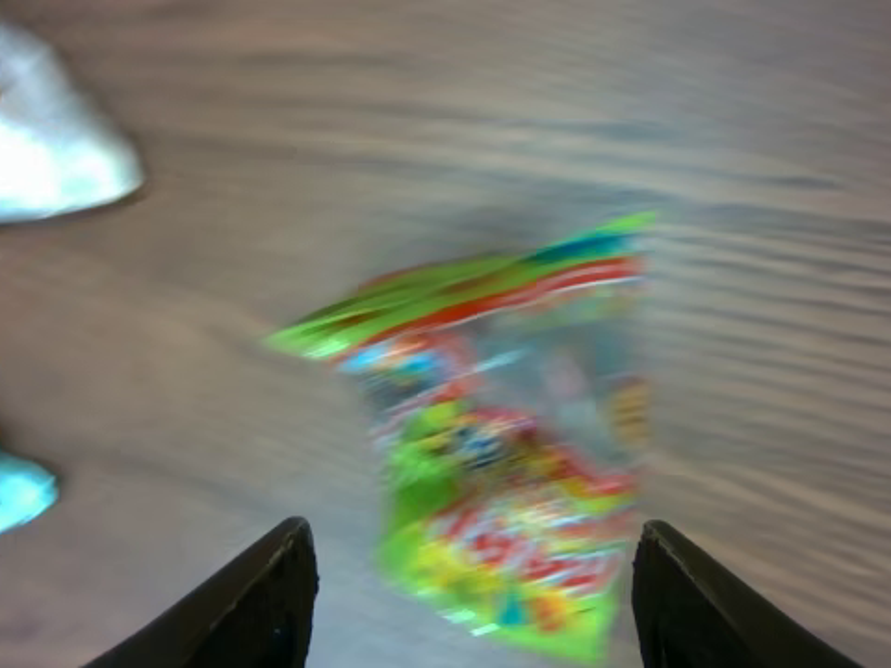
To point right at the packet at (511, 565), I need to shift 1.5 cm to the right and 10.8 cm down.
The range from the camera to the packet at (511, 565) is 23.3 cm.
